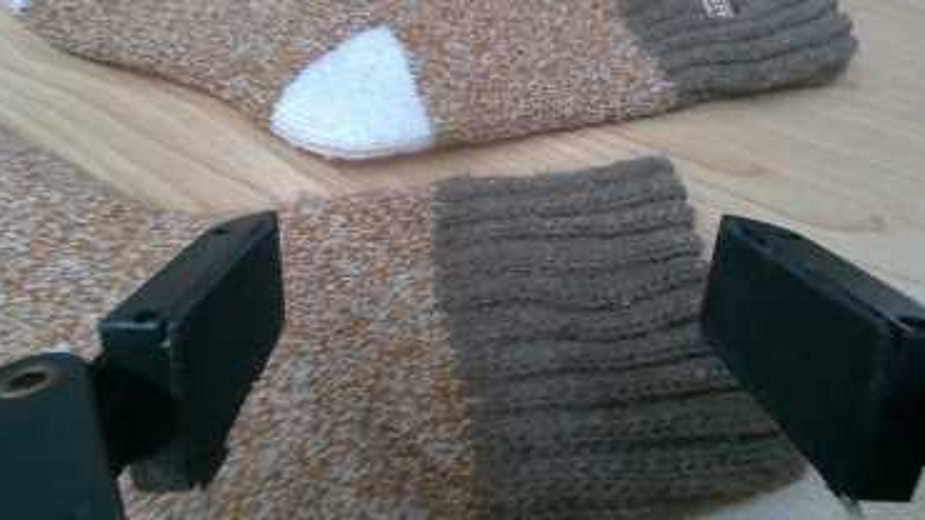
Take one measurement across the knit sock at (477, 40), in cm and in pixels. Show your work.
Actual span ≈ 28.8 cm
Edges: (51, 40), (853, 40)
Span in pixels = 853 − 51 = 802 px
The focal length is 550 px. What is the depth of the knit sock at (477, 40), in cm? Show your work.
Distance = focal length × actual span / span in pixels = 550 × 28.8 / 802 = 19.8 cm
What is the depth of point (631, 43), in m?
0.189
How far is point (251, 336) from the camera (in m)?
0.083
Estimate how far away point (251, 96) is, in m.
0.180
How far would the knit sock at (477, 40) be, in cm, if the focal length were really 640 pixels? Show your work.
Distance = focal length × actual span / span in pixels = 640 × 28.8 / 802 = 23.0 cm
